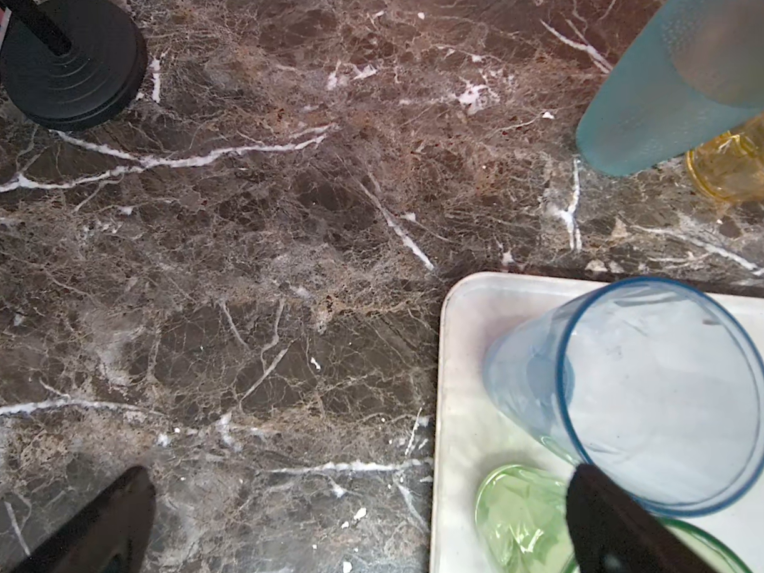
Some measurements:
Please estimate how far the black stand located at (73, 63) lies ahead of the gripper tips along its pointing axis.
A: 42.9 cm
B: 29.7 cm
B

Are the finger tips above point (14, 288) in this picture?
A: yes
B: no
B

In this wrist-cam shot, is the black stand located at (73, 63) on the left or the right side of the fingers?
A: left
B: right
A

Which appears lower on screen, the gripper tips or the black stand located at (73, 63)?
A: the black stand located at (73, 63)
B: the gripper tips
B

